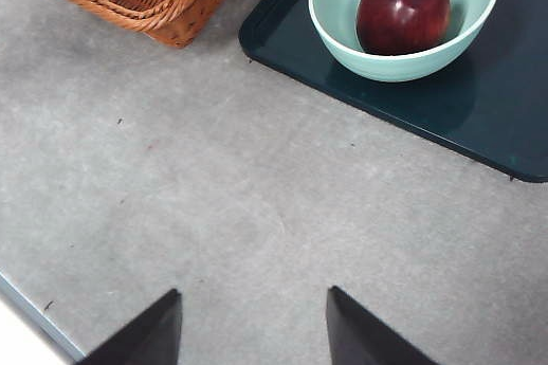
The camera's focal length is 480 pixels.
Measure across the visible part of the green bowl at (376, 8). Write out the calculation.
Actual size: about 11.2 cm
Opposite edges: (309, 8), (491, 8)
Size in pixels = 491 - 309 = 182 px
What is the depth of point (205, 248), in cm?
33.7
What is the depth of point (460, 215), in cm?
30.2
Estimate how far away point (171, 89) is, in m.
0.407
